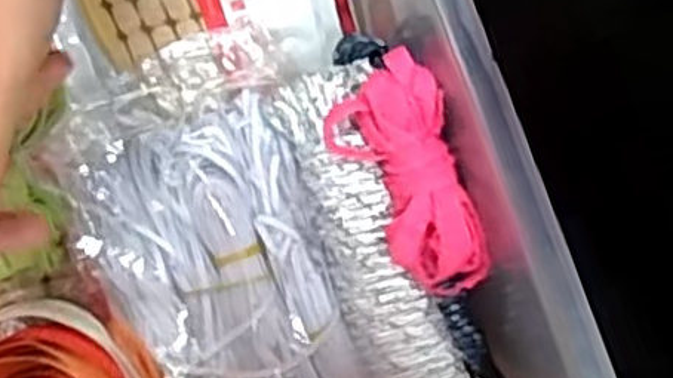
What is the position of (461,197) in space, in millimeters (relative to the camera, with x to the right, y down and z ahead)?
(46, 3, 361)

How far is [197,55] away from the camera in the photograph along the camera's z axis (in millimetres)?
395

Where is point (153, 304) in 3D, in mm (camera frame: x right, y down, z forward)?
(-73, 46, 393)

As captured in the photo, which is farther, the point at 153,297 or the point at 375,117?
the point at 153,297

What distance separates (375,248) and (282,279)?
1.53 inches

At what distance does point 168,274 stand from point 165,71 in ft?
0.27

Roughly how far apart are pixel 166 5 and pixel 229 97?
0.04m

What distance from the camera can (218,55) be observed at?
15.71 inches

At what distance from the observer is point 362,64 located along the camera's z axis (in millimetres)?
382

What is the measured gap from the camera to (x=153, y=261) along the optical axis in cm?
39.3

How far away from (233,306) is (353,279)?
48 mm

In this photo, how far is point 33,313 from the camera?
0.37m

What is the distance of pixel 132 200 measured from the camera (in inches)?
15.36

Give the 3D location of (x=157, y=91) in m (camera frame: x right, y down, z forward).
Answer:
(-0.070, -0.038, 0.388)

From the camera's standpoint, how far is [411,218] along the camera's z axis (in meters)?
0.36

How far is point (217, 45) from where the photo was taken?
39.8 cm

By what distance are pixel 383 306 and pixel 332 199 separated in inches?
1.75

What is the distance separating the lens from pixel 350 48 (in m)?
0.40
